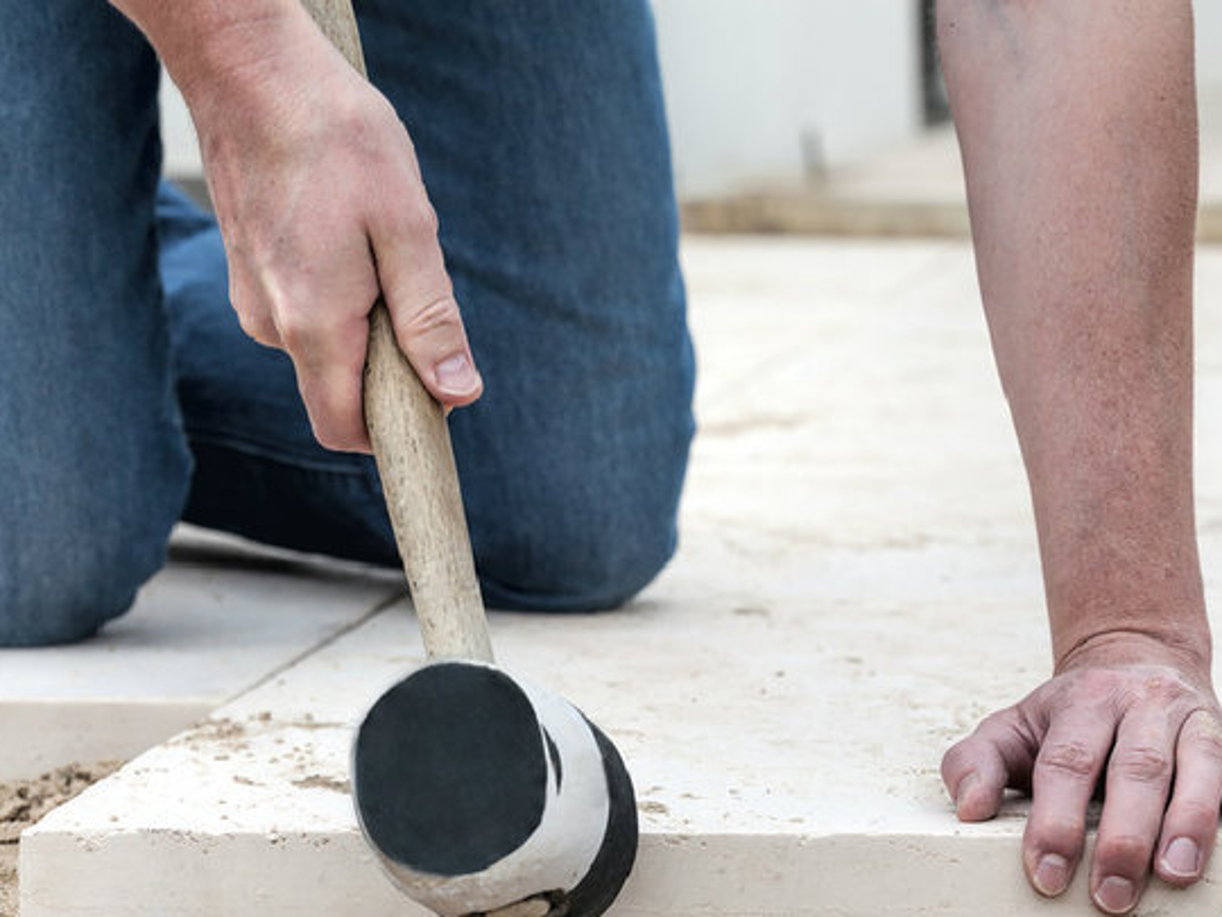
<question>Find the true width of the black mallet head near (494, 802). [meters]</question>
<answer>~0.092 m</answer>
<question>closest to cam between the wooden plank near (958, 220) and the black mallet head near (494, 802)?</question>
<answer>The black mallet head</answer>
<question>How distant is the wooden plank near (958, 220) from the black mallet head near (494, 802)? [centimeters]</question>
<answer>~284.7 cm</answer>
